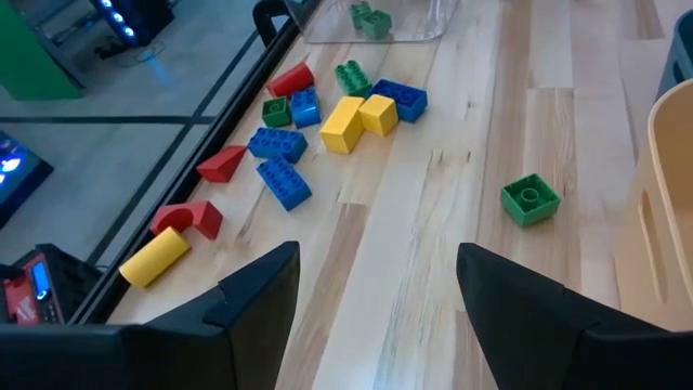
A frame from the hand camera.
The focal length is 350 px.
If x were measured leftward from the right edge, which of the green block at pixel x=531, y=200 and the image centre would have the higher x, the centre or the object? the centre
When handing tools across in bottom-to-top image order, which of the red wedge-like block at pixel x=218, y=168 or the yellow oblong block at pixel x=165, y=249 passes over last? the red wedge-like block
With a horizontal ruler's zero at the left edge of the photo, which has the larger reading, the green block at pixel x=531, y=200 or the yellow oblong block at pixel x=165, y=249? the green block
Would it be false to say the blue block at pixel x=287, y=185 is to the right of the yellow oblong block at pixel x=165, y=249 from the camera's view? no
Counting pixel columns from the left edge, does the red wedge-like block at pixel x=218, y=168 come before the middle column? yes
Pulled directly away from the camera, would the red wedge-like block at pixel x=218, y=168 lead the way ahead of the green block at pixel x=531, y=200? yes
